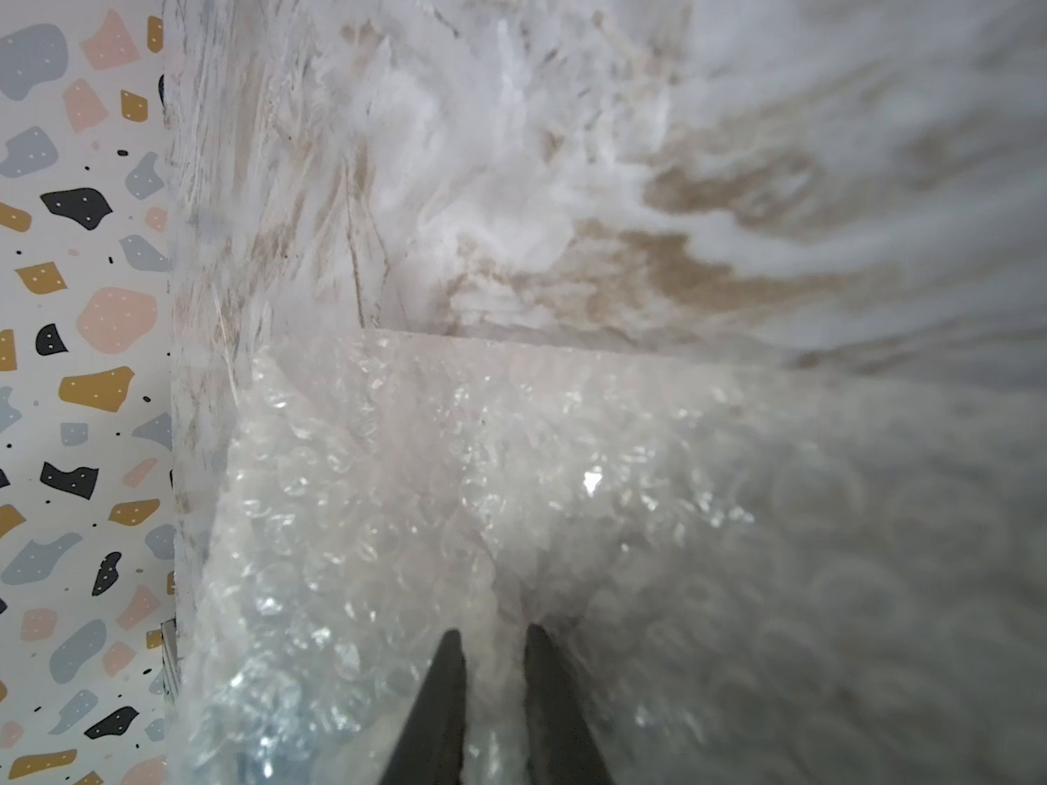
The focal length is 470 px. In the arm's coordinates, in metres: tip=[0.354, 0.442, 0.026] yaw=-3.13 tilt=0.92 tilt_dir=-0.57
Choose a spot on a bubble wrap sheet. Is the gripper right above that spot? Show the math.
Bubble wrap sheet: at (848, 584)
Where the gripper would land: (523, 641)
Offset right in the picture ≈ 0.056 m
Offset up in the picture ≈ 0.028 m
Picture right, in the arm's axes = (cos(yaw), sin(yaw)) = (cos(-3.13), sin(-3.13)) = (-1.000, -0.012)
Picture up, in the arm's axes = (-sin(yaw), cos(yaw)) = (0.012, -1.000)
Move = offset right × picture right + offset up × picture up = 0.056 × (-1.000, -0.012) + 0.028 × (0.012, -1.000) = (-0.056, -0.029) m
New position = tip + move = (0.354, 0.442) + (-0.056, -0.029) = (0.298, 0.413) m
Distance to move = √((-0.056)² + (-0.029)²) = 0.063 m
Lined up (within 0.02 m)? 0.063 ≥ 0.02, so no
